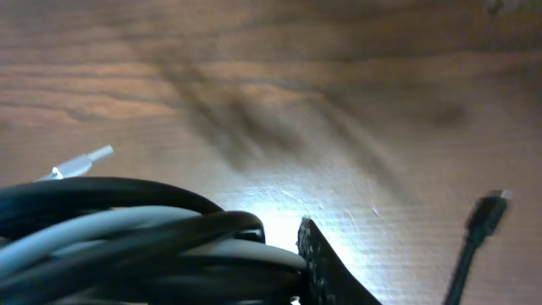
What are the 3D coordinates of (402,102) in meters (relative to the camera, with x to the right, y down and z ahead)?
(0.086, -0.031, 0.176)

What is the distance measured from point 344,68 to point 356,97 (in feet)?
0.07

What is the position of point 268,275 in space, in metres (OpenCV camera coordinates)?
(0.000, 0.039, 0.086)

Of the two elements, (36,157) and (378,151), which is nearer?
(378,151)

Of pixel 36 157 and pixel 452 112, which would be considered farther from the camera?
pixel 36 157

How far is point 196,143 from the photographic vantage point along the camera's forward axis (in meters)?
0.21

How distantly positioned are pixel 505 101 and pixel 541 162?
4.2cm

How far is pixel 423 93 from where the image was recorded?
0.17m

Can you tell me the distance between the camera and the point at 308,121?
189mm

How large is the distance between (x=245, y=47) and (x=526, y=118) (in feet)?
0.59

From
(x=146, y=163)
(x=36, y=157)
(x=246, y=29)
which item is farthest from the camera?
(x=36, y=157)

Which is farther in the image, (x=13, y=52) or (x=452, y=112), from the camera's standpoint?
(x=13, y=52)

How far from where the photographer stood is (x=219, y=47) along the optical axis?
19.6 cm

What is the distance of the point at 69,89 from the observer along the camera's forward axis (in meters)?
0.23

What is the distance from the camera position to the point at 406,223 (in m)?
0.18

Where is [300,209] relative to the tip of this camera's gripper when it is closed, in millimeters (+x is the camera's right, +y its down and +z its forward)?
(23, 7, 101)

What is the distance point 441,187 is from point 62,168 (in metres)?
0.30

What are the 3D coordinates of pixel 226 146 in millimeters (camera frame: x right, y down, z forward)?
(-31, -3, 203)

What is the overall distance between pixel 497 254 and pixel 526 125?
8.2cm

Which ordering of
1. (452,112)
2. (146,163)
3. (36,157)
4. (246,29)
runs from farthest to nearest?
(36,157) → (146,163) → (246,29) → (452,112)

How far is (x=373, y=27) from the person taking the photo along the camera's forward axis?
17.5cm

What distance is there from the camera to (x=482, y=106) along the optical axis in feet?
0.55

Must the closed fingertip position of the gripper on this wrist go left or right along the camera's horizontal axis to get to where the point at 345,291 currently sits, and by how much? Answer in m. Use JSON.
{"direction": "right", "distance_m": 0.016}

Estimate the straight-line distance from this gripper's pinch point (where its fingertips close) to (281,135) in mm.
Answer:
109

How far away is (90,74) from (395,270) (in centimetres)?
27.4

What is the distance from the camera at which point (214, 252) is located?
7.9 centimetres

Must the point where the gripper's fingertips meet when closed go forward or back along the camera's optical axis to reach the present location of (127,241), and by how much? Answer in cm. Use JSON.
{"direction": "back", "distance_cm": 2.2}
